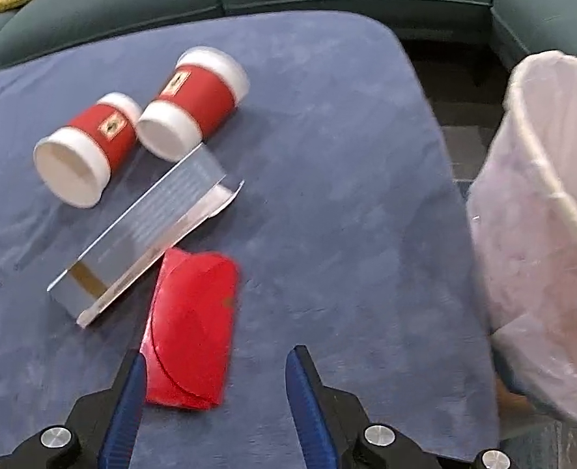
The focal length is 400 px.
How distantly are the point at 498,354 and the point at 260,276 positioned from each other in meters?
0.168

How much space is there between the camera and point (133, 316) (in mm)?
242

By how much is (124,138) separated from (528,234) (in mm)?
300

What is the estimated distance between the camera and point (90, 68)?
46.0cm

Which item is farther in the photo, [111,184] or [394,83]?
[394,83]

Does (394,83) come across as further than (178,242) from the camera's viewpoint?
Yes

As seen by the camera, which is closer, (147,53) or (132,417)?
(132,417)

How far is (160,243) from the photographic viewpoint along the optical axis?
0.837 ft

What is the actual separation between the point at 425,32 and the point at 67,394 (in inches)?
42.54

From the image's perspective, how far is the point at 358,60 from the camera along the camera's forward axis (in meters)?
0.403

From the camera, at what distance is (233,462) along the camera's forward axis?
0.617 ft

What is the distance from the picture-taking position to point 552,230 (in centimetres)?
17.2

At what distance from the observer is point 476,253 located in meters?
0.260

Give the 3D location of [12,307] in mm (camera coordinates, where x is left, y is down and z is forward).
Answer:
(208, 54, 251)

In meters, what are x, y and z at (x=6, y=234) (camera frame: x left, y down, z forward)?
(0.247, -0.003, 0.295)

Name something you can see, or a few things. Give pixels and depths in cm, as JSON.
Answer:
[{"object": "blue worktop", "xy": [344, 227], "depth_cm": 27.5}, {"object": "red packet", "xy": [193, 327], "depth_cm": 21.5}]

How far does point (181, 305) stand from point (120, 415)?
136mm

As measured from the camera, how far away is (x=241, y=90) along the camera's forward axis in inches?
13.19
